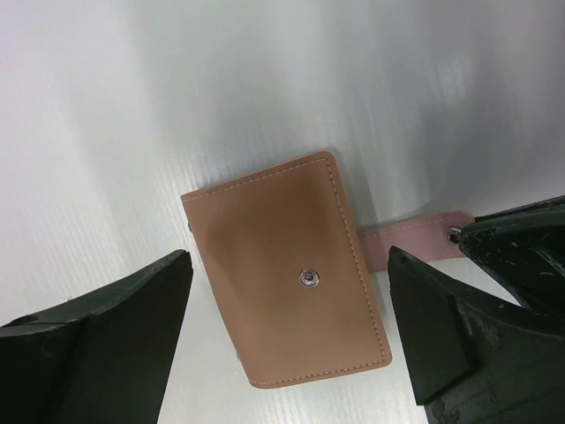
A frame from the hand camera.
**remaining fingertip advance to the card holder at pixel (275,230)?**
1.5 centimetres

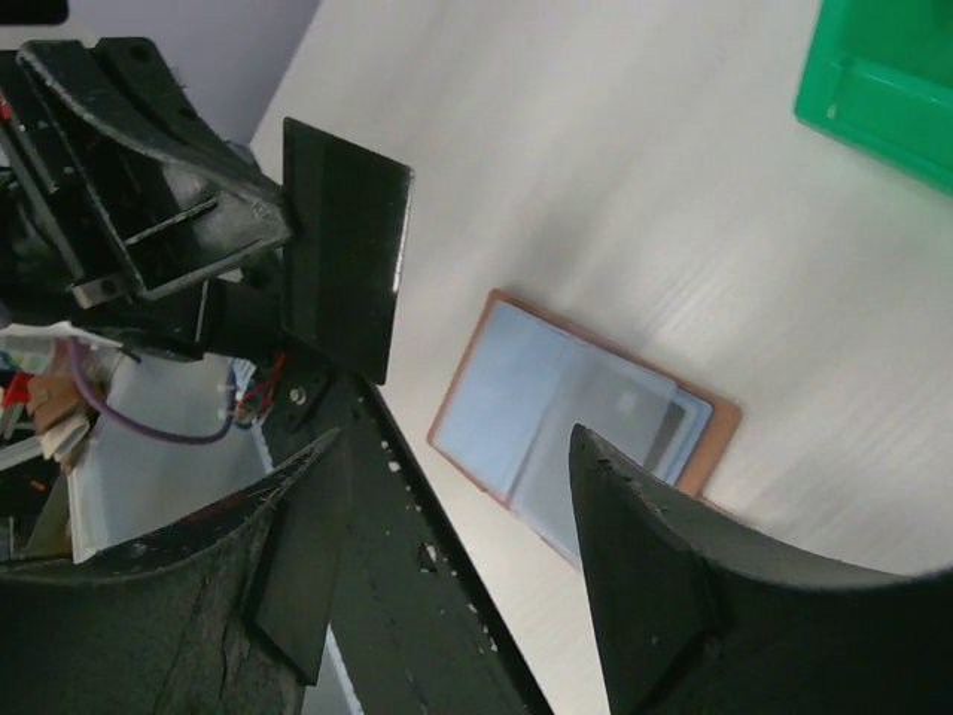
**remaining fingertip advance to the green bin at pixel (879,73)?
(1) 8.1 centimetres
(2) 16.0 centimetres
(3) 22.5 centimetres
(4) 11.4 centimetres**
(4) 11.4 centimetres

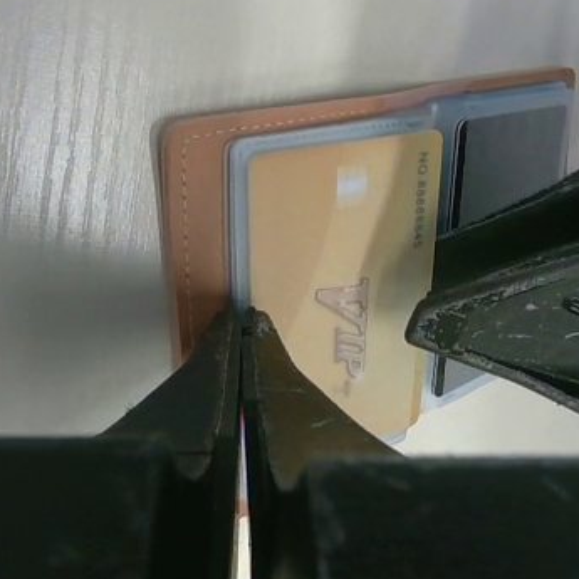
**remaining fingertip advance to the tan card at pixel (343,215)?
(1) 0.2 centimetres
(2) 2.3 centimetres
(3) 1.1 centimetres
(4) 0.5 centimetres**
(2) 2.3 centimetres

